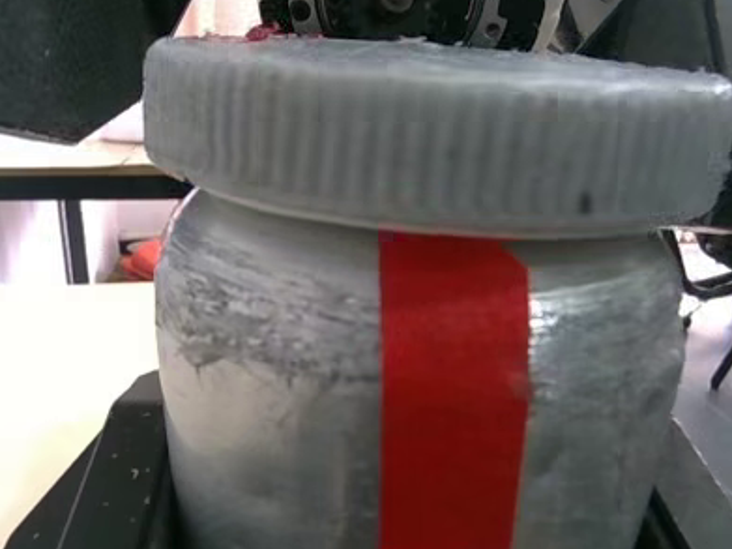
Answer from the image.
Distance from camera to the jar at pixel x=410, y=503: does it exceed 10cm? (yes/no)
no

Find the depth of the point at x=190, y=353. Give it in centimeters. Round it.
6cm

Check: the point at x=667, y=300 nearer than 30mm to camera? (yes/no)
no

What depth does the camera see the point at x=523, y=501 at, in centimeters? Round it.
6cm

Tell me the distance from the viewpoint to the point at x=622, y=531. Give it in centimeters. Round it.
6cm

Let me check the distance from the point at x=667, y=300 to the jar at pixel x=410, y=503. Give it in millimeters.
27mm

